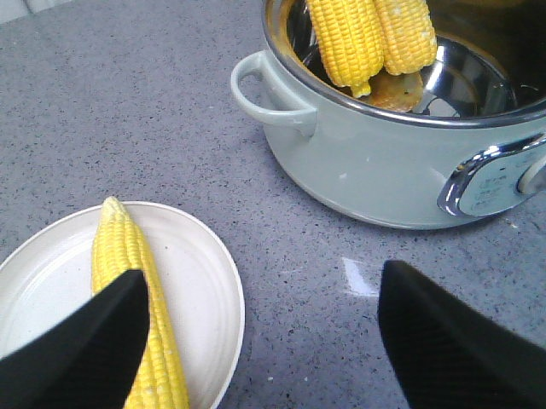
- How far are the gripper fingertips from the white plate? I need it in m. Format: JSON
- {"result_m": 0.278}
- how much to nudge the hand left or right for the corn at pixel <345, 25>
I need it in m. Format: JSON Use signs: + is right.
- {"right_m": 0.069}
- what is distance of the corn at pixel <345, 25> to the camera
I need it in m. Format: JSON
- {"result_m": 0.330}
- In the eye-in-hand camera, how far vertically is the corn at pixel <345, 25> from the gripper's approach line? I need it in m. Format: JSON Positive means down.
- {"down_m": -0.067}
